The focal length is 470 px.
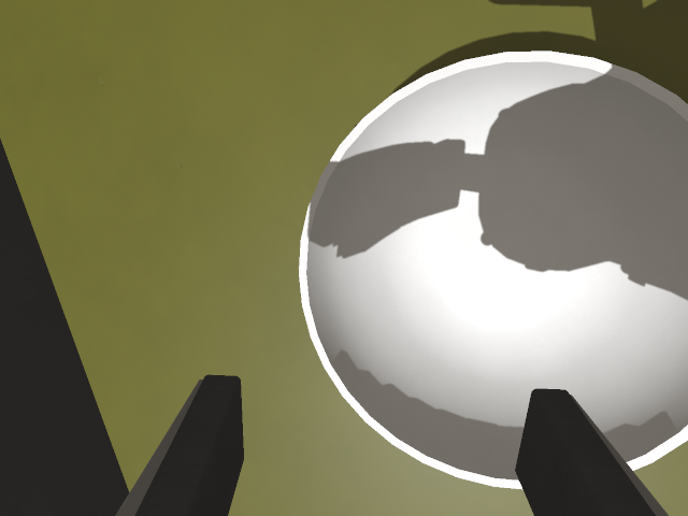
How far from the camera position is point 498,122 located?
0.166 m

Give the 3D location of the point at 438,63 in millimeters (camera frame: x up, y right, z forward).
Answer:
(78, 38, 187)

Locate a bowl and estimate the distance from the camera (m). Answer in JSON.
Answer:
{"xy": [506, 259], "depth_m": 0.183}

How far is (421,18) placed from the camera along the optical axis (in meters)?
0.187

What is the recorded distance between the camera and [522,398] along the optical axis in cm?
17.6

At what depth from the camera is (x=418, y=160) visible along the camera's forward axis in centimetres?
17.8

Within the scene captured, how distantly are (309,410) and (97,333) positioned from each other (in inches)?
5.12

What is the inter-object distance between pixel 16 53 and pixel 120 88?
0.244 feet

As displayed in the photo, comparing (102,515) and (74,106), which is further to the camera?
(102,515)

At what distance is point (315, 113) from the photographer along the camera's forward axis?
20.6 centimetres

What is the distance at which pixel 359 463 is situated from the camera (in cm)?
21.8

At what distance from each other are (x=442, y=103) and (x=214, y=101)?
0.379ft

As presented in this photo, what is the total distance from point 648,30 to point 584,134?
46 millimetres

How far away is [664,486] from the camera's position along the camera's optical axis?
17.8cm

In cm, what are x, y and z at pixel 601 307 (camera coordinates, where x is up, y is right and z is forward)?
(-1.8, 9.5, 17.3)

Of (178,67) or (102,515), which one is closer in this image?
(178,67)

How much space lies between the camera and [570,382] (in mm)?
172
